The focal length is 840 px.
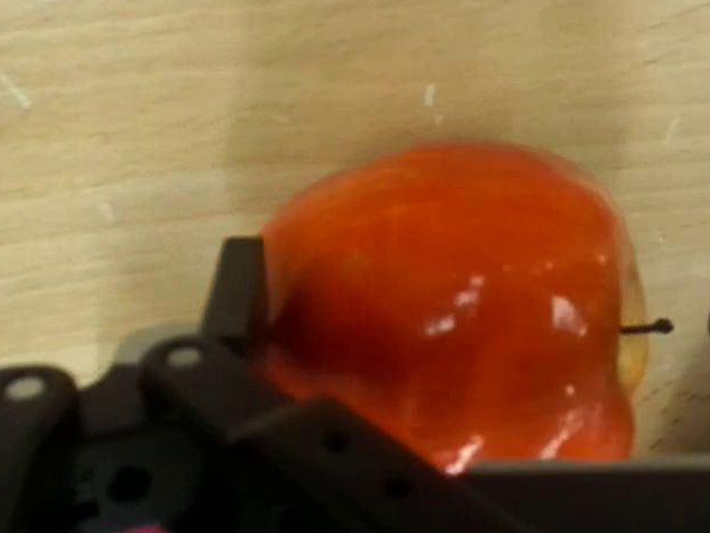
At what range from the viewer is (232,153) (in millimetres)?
192

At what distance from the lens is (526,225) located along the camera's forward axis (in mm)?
143

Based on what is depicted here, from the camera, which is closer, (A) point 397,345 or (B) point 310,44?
(A) point 397,345

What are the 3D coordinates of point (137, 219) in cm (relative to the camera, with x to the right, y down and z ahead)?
(-5.2, -1.1, 20.0)

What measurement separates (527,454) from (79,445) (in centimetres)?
7.2

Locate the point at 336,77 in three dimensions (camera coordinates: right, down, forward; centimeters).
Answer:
(-0.4, -4.2, 18.3)

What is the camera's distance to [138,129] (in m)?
0.19

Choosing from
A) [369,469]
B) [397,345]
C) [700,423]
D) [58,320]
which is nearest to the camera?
[369,469]

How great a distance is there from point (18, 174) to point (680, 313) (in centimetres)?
16.7

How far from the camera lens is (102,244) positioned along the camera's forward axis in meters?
0.20

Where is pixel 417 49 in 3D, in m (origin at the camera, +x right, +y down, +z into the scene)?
(0.014, -0.047, 0.181)

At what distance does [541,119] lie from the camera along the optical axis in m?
0.19

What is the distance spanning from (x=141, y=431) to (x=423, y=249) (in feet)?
0.18

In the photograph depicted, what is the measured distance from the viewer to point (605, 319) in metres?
0.14

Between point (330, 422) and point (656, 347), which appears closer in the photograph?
point (330, 422)

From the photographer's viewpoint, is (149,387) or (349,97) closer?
(149,387)

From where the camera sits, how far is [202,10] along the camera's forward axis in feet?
0.57

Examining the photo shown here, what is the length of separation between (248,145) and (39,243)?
57 millimetres

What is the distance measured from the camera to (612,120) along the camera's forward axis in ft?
0.62

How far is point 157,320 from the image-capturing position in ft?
0.70

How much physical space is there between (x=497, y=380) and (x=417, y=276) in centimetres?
2.1

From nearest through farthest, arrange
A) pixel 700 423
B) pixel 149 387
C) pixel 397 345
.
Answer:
1. pixel 149 387
2. pixel 397 345
3. pixel 700 423

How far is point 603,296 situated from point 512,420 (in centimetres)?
2.6
